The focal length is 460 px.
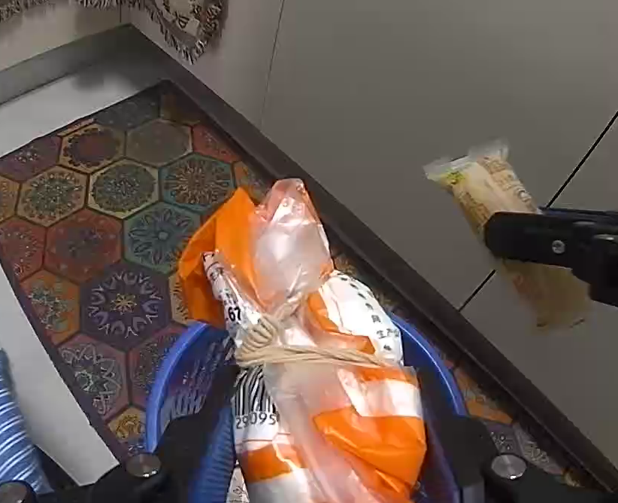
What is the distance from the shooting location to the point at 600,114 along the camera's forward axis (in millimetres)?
342

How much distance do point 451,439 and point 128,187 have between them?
0.762 m

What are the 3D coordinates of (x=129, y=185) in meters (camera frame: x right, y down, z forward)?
(-0.311, -0.114, 0.753)

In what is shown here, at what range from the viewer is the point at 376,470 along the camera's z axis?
0.087 metres

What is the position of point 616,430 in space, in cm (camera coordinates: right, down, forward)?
(40.9, 24.0, 48.4)

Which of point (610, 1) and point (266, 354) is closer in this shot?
point (266, 354)

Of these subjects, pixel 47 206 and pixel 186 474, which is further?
pixel 47 206

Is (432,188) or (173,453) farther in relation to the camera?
(432,188)

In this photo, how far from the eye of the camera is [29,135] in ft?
2.552

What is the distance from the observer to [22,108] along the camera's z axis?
0.816 m

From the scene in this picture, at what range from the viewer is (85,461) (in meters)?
0.482

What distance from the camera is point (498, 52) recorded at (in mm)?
390

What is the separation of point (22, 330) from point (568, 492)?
674mm

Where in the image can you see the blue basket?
[175, 397]

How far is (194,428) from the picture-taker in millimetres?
89

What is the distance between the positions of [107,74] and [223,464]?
104.8 centimetres

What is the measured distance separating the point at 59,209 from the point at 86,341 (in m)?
0.251

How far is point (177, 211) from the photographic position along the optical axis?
74.1cm
